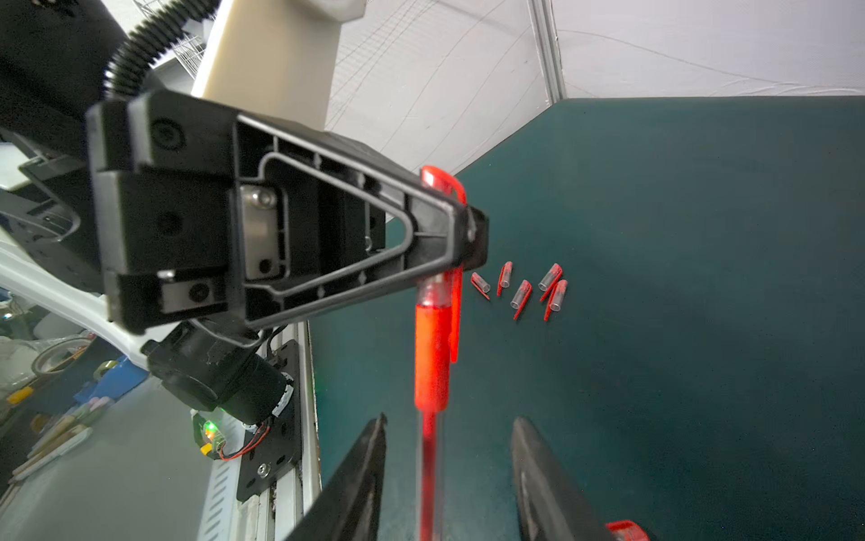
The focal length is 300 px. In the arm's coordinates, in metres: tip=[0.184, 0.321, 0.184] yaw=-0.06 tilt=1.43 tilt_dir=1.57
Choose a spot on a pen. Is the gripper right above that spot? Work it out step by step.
Pen: at (430, 346)
Where the gripper would land: (444, 437)
Offset right in the image ≈ 0.006 m (as if seen from straight overhead; perspective puts the point's pixel left of the landing spot)
Offset up in the image ≈ 0.010 m
Image right, in the arm's axes = (cos(yaw), sin(yaw)) = (cos(-0.06), sin(-0.06)) = (0.998, -0.060)
Image up, in the arm's axes = (-sin(yaw), cos(yaw)) = (0.060, 0.998)
Move = offset right × image right + offset up × image up = 0.006 × (0.998, -0.060) + 0.010 × (0.060, 0.998) = (0.007, 0.010) m
Goal = tip + move = (0.184, 0.321) + (0.007, 0.010) = (0.191, 0.331) m
Distance to move = √(0.007² + 0.010²) = 0.012 m
Lined up (within 0.02 m)? 0.012 < 0.02, so yes
